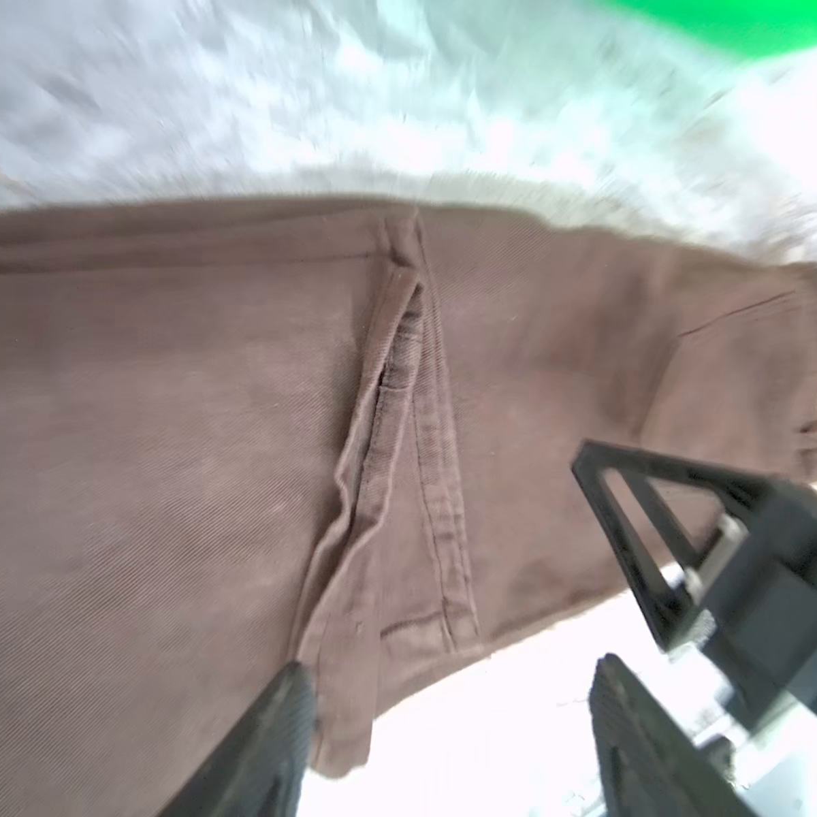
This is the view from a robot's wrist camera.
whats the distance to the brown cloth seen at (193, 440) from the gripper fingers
14.8 cm

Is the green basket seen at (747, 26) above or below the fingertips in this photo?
above

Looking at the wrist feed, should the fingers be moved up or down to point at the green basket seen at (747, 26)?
up

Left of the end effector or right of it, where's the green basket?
right

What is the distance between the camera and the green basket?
27.3 cm

